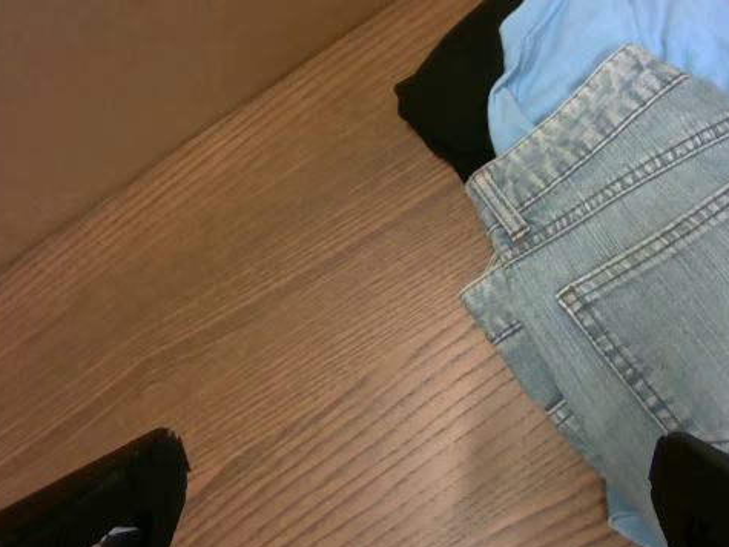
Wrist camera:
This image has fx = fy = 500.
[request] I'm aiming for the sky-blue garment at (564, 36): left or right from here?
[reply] Going by the photo, right.
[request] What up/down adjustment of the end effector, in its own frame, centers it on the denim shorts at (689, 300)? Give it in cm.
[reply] The gripper should go 4.7 cm down.
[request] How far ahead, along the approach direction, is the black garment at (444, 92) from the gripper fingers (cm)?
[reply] 29.1 cm from the fingertips.
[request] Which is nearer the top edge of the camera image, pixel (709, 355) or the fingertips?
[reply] Pixel (709, 355) is closer to the top edge than the fingertips.
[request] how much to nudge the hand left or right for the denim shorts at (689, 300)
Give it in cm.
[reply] I'd say 14.0 cm right.
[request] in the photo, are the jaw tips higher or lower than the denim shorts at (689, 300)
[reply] In the photo, the jaw tips appear lower than the denim shorts at (689, 300).
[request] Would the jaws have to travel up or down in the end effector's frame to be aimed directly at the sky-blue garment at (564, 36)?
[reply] Move up.
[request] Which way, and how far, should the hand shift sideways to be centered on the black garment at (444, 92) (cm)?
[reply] 1.6 cm right, roughly.
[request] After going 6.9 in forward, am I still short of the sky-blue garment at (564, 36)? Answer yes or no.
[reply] Yes
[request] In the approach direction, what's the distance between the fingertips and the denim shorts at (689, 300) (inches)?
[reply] About 6.2 in, forward only.
